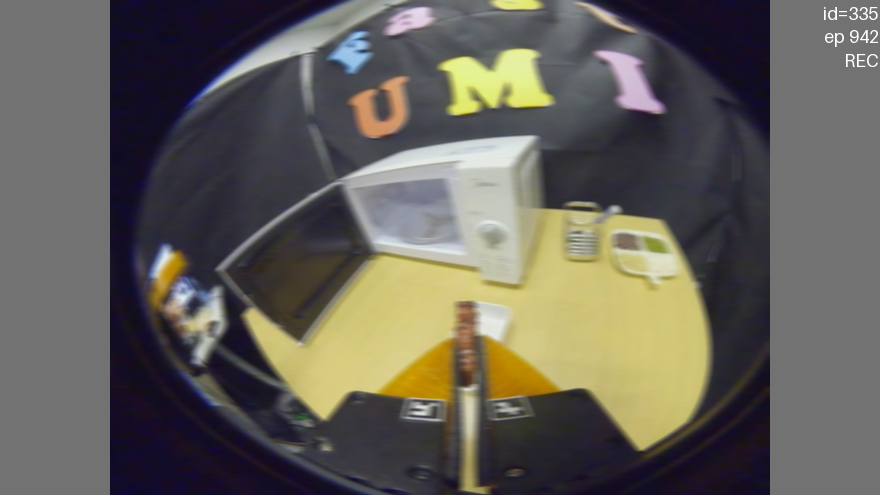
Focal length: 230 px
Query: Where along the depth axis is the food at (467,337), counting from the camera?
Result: about 12.8 cm
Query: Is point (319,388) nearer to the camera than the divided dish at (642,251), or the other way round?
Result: point (319,388)
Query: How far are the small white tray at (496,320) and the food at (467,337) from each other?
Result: about 20.8 cm
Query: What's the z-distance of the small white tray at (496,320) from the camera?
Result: about 31.5 cm
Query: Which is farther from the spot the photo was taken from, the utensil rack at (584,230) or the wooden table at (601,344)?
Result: the utensil rack
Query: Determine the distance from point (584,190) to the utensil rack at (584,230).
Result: about 30.6 cm
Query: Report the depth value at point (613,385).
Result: about 16.9 cm
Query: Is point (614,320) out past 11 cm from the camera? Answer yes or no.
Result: yes
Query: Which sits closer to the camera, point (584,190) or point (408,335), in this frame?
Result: point (408,335)
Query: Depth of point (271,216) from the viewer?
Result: about 92.0 cm
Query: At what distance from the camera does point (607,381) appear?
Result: about 17.9 cm
